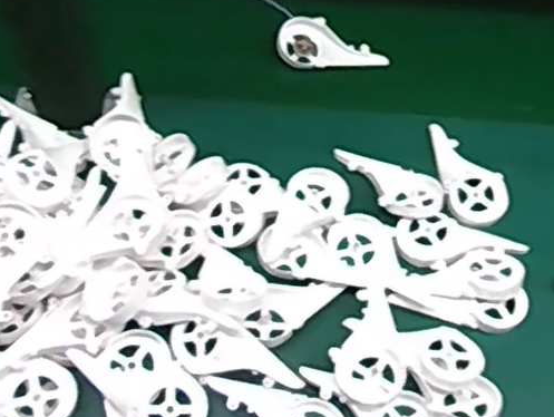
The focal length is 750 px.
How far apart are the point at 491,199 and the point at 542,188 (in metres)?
0.050

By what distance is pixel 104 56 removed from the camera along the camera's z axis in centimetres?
62.7

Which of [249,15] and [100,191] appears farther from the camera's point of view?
[249,15]

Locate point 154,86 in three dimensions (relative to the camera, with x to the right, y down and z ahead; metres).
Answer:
(-0.102, -0.102, 0.633)

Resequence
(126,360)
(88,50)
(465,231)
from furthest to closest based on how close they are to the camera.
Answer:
(88,50), (465,231), (126,360)

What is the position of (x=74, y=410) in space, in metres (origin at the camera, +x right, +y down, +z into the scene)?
(-0.129, 0.129, 0.483)

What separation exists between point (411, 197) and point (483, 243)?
0.064m

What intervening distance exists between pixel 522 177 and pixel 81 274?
339 mm

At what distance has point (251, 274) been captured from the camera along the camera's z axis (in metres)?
0.524

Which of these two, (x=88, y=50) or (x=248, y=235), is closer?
(x=248, y=235)

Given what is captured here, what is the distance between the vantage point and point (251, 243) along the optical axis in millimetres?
544

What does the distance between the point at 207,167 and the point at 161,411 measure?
186 millimetres

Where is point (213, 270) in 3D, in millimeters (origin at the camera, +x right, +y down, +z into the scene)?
(-44, 43, 520)

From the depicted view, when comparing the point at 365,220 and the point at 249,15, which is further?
the point at 249,15

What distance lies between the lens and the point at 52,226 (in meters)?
0.526

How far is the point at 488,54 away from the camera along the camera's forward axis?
2.164 feet

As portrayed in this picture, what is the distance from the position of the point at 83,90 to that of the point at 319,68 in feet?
0.659

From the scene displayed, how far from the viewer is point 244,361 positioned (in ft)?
1.598

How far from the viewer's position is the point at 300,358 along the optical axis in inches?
19.64

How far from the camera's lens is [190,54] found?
64.6 cm

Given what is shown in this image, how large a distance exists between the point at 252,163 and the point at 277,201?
1.88 inches

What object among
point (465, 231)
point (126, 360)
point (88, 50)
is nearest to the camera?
point (126, 360)

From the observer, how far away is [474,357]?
486mm
